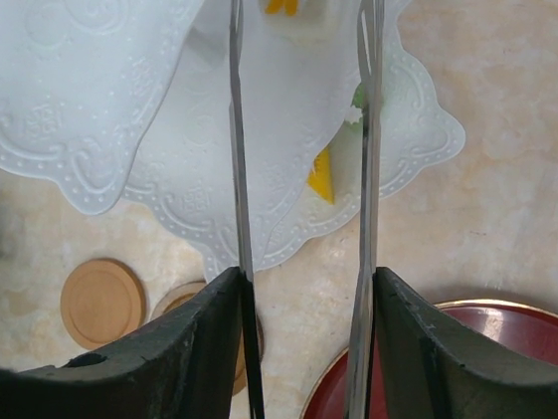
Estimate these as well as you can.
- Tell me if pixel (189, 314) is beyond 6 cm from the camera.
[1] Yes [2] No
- [1] Yes
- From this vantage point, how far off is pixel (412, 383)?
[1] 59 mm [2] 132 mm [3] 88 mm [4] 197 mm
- [3] 88 mm
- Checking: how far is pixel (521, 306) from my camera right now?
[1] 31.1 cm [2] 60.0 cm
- [1] 31.1 cm
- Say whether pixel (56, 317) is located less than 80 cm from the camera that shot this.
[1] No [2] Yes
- [2] Yes
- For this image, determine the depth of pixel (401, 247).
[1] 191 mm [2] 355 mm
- [2] 355 mm
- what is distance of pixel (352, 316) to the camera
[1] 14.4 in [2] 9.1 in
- [1] 14.4 in
